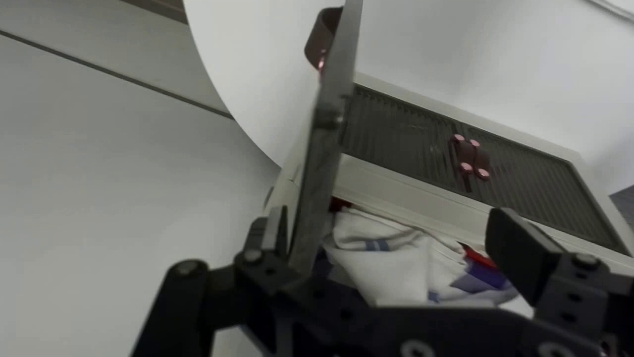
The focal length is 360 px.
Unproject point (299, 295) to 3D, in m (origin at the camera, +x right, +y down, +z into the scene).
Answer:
(-0.004, 0.029, 0.091)

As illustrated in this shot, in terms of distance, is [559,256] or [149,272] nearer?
[559,256]

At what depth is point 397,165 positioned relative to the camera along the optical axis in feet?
1.450

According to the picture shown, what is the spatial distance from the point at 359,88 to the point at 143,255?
18.35 inches

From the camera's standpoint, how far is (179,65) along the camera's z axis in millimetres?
1128

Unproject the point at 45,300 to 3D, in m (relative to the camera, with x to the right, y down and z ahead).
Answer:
(-0.404, 0.179, 0.540)

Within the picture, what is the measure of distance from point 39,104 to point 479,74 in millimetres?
940

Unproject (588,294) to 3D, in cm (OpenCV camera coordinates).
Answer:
(6.9, 2.9, 9.3)

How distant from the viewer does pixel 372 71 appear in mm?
614

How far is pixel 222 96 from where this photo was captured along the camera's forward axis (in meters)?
0.692

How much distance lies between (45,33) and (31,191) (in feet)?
2.182

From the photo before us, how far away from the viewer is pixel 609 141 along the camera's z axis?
601 mm

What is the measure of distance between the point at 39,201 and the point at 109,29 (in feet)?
2.556

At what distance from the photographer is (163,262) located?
0.637 m

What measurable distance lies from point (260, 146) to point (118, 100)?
1.482 ft

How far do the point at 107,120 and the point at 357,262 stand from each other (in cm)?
76.4

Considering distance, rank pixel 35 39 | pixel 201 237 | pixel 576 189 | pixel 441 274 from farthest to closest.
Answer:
pixel 35 39 → pixel 201 237 → pixel 576 189 → pixel 441 274

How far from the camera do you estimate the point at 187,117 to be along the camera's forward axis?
0.951m

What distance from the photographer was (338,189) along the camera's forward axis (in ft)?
1.243

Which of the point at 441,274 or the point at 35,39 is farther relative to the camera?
the point at 35,39

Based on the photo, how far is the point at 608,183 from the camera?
0.646 m

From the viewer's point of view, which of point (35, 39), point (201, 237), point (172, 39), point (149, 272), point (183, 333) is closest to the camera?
point (183, 333)
